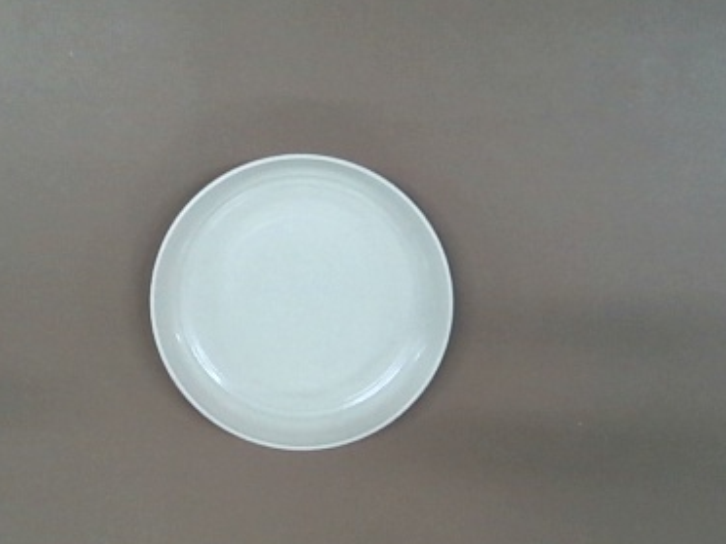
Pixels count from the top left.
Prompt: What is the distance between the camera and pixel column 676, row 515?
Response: Pixel column 676, row 515 appears at a camera distance of 0.56 metres.

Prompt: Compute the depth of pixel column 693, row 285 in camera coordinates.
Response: Pixel column 693, row 285 has a depth from the camera of 0.53 metres.

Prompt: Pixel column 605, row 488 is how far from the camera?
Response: The photo places pixel column 605, row 488 at a depth of 0.55 metres.

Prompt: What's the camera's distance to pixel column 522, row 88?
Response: The distance from the camera to pixel column 522, row 88 is 0.50 metres.

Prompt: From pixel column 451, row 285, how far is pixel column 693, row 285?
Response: As the crow flies, pixel column 451, row 285 to pixel column 693, row 285 is 0.17 metres.

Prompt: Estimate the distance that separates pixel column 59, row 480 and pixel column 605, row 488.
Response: The distance separating pixel column 59, row 480 and pixel column 605, row 488 is roughly 0.40 metres.

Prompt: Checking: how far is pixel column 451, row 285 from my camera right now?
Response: The depth of pixel column 451, row 285 is 0.50 metres.

